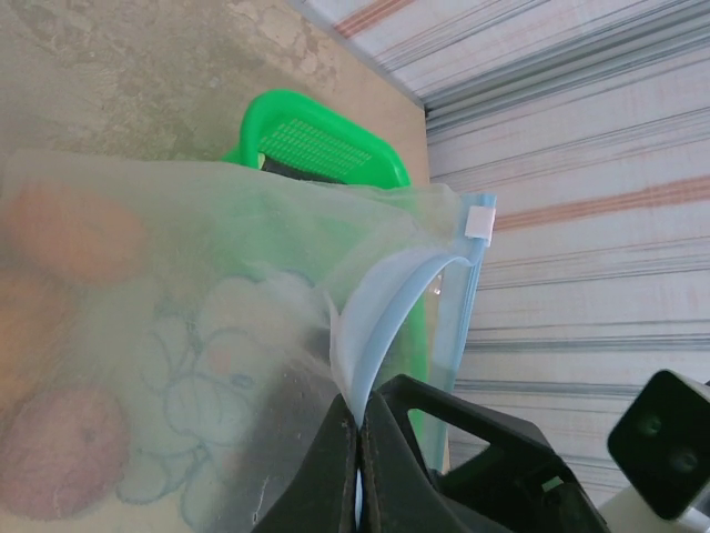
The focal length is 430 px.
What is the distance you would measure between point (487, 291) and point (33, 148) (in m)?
0.71

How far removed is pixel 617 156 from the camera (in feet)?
2.30

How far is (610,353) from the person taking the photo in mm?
684

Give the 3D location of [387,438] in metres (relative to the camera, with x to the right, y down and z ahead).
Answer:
(0.006, 0.030, 0.075)

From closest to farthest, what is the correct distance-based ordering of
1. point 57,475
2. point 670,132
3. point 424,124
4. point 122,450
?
point 57,475
point 122,450
point 670,132
point 424,124

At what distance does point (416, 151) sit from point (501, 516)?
2.261ft

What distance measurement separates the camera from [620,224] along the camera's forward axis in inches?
27.16

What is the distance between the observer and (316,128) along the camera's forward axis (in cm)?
41.7

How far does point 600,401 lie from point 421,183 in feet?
1.53

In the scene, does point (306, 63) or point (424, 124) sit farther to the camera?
point (424, 124)

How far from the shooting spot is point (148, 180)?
35.6 cm

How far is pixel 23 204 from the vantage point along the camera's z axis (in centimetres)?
28.4

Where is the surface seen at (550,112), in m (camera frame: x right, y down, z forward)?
(0.357, -0.269, 0.765)

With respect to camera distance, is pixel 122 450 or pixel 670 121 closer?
pixel 122 450

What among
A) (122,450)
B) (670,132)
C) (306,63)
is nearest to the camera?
(122,450)

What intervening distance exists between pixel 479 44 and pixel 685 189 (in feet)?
1.28

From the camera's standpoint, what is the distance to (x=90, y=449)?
29.0 cm

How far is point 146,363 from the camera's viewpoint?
12.86 inches

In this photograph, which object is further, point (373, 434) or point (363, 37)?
point (363, 37)

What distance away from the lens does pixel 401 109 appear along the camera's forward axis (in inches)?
29.66

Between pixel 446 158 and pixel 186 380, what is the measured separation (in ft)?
2.29

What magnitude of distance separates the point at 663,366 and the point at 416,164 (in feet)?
1.65

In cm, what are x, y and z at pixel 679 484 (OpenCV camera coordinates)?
(10.8, 7.3, 14.1)
